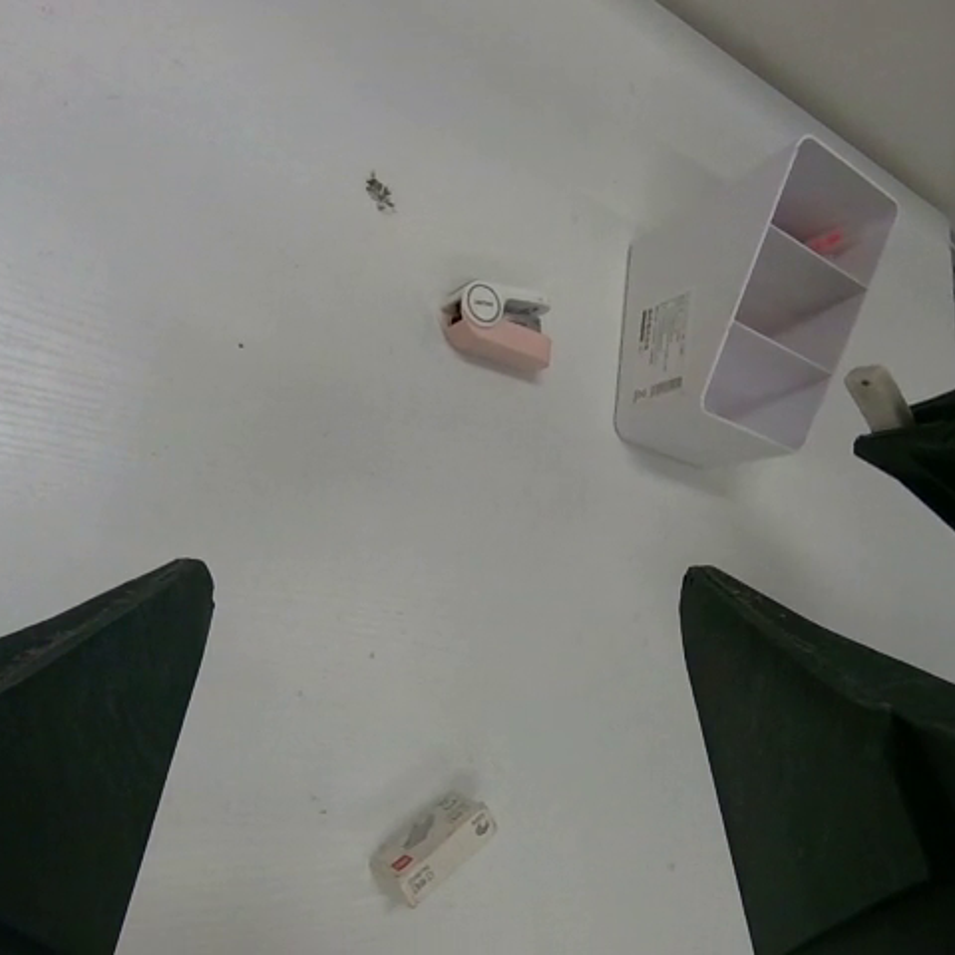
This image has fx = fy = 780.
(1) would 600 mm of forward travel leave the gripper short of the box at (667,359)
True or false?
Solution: false
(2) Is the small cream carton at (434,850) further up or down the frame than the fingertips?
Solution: down
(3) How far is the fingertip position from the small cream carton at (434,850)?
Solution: 245 mm
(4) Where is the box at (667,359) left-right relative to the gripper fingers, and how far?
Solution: 121 mm right
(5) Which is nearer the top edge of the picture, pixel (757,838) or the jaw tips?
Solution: the jaw tips
